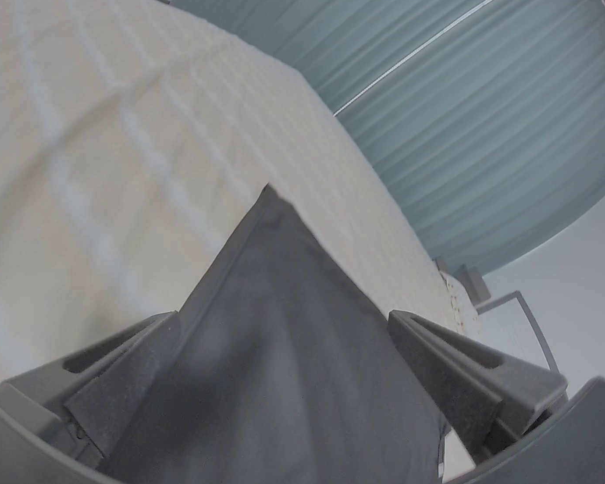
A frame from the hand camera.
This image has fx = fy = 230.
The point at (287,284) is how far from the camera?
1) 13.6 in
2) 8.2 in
2) 8.2 in
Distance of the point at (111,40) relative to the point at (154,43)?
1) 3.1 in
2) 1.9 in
1) 3.1 in
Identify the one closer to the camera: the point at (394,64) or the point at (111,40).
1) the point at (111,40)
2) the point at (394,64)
1) the point at (111,40)
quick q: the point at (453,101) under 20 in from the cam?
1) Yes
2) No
2) No
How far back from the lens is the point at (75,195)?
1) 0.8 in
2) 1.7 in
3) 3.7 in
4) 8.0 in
3) 3.7 in
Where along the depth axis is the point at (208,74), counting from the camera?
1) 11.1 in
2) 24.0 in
1) 11.1 in
